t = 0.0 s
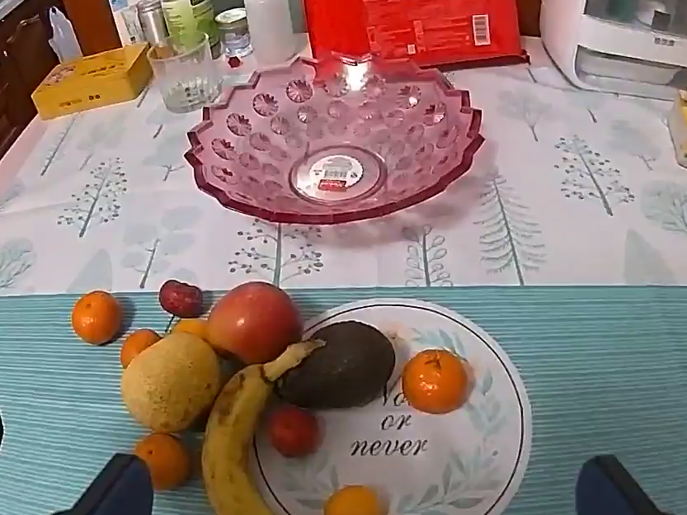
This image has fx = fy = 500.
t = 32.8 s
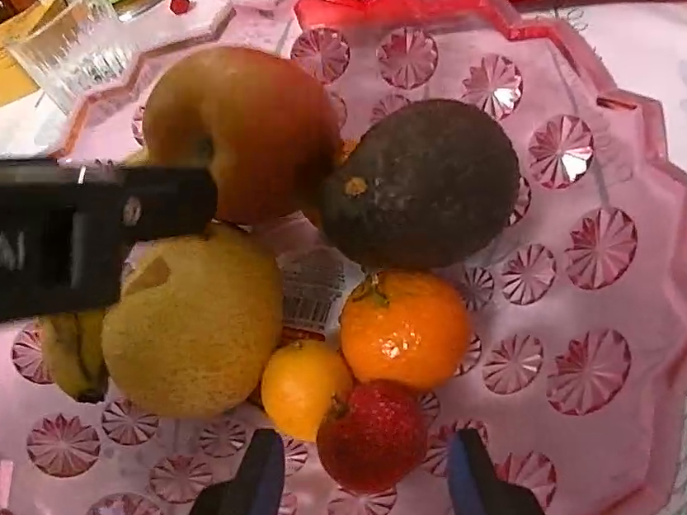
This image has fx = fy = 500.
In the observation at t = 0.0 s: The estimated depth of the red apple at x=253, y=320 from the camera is 33.4 cm.
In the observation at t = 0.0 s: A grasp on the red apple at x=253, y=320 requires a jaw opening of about 6.4 cm.
